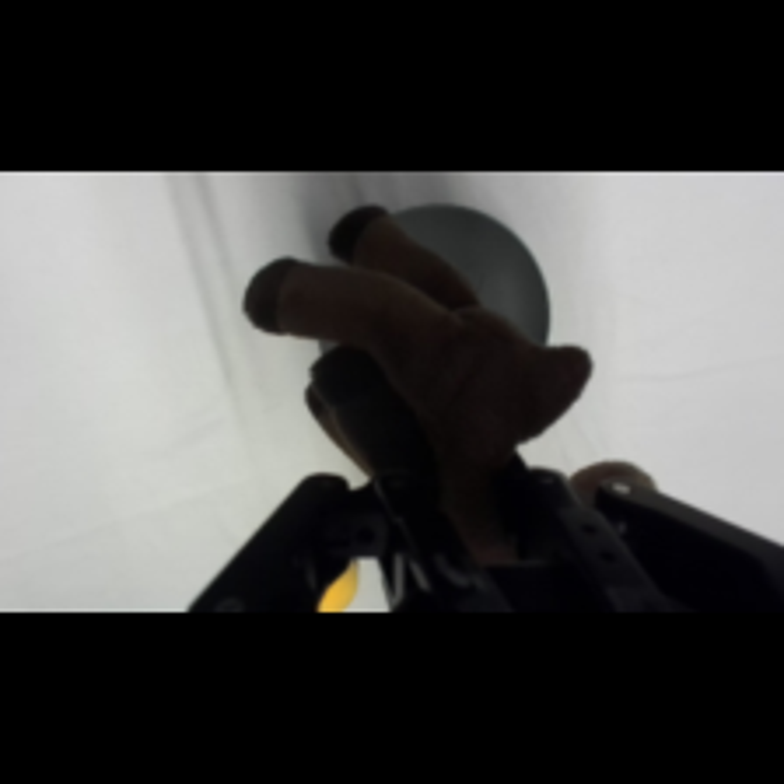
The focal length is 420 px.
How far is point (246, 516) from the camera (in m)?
0.41
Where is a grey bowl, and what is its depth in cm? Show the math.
Location: (498, 271)
Opposite edges: (431, 205), (548, 316)
Span in pixels = √((548 - 431)² + (316 - 205)²) = 161 px
Physical span ≈ 12.0 cm
Distance = focal length · physical span / span in pixels = 420 · 12.0 / 161 = 31.3 cm
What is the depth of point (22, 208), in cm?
33.2
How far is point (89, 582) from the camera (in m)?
0.42
